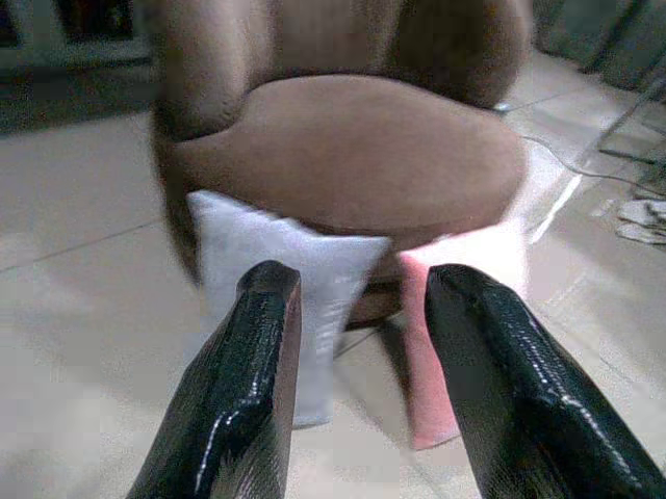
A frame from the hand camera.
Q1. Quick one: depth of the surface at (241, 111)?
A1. 78 cm

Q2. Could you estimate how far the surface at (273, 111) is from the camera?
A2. 80 cm

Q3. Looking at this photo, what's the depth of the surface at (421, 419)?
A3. 77 cm

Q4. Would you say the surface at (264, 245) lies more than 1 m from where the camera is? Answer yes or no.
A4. No

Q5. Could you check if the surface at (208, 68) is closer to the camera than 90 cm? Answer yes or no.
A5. Yes

